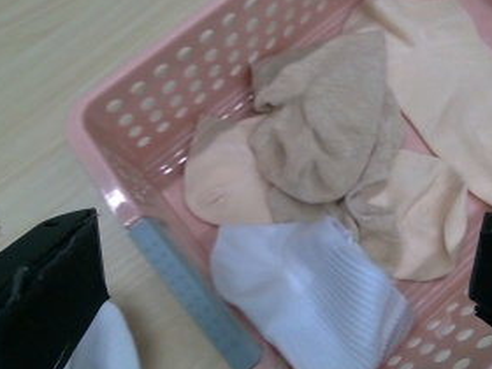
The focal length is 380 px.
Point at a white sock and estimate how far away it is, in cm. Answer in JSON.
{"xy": [296, 274], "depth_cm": 20.8}
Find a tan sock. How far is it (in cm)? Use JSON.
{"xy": [227, 188], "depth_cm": 24.9}
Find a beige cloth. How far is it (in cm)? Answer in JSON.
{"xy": [485, 127], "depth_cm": 25.3}
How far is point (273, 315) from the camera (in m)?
0.191
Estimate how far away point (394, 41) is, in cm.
26.6
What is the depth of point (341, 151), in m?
0.231
